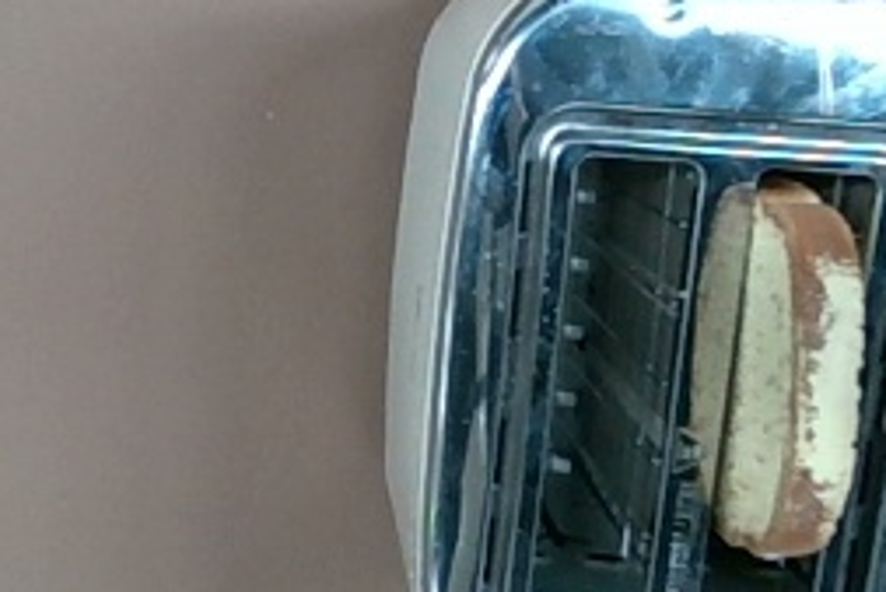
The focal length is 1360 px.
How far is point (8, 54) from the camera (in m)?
0.553
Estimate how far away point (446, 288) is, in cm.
39.6
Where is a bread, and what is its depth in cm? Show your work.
Position in the image: (775, 355)
Opposite edges: (777, 180), (777, 555)
Size in the image = 555 - 180 = 375 px
Actual size ≈ 10.5 cm
Depth = focal length × actual size / size in the image = 1360 × 10.5 / 375 = 38.1 cm
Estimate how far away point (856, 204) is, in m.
0.398
